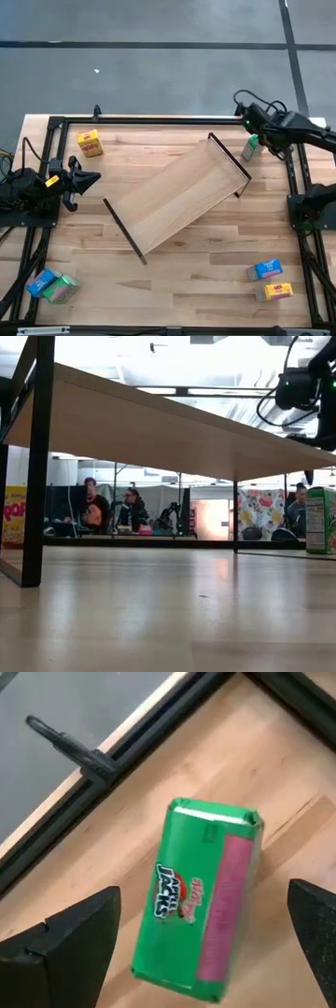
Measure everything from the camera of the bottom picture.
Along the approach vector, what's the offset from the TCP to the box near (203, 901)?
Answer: roughly 1.6 centimetres
